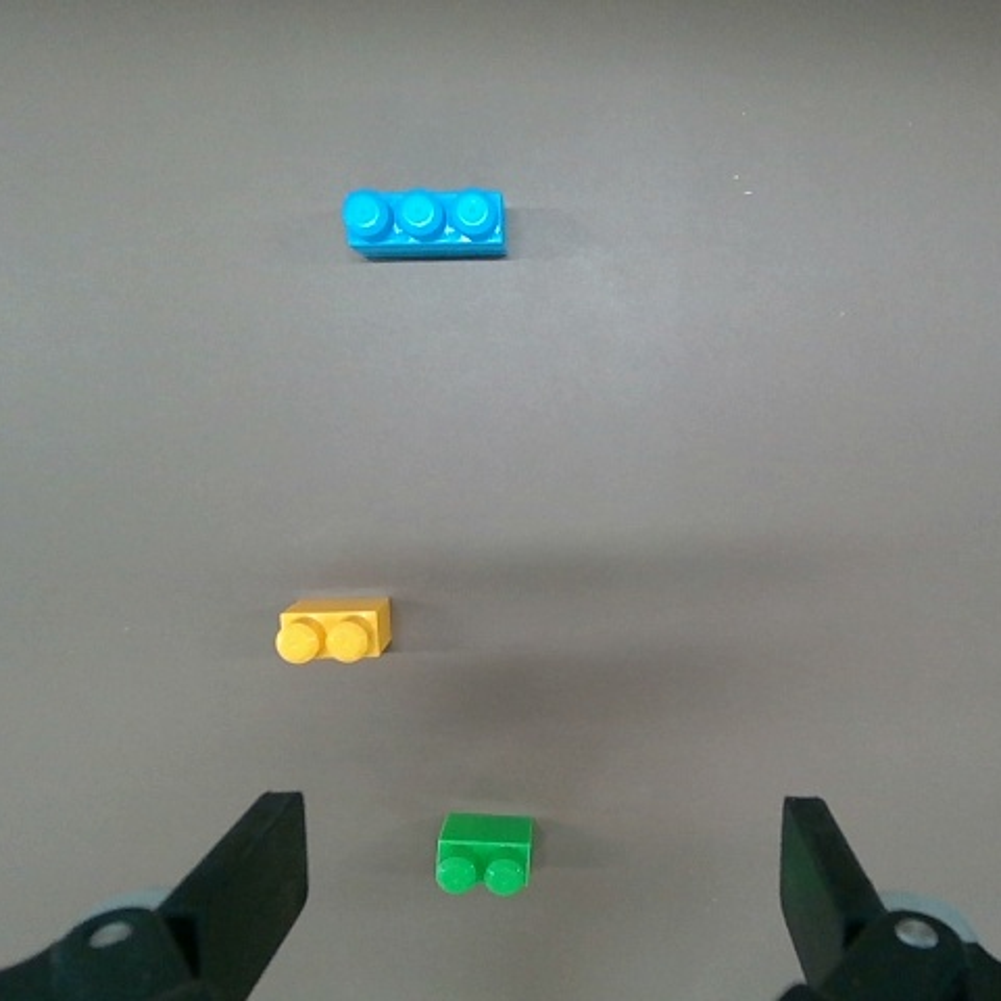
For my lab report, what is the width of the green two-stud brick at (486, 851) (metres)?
0.065m.

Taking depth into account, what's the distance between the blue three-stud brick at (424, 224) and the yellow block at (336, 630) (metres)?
0.254m.

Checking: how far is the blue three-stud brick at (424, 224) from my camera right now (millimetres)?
480mm.

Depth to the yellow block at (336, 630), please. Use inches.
19.9in.

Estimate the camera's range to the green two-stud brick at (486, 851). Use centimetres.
54.9cm.

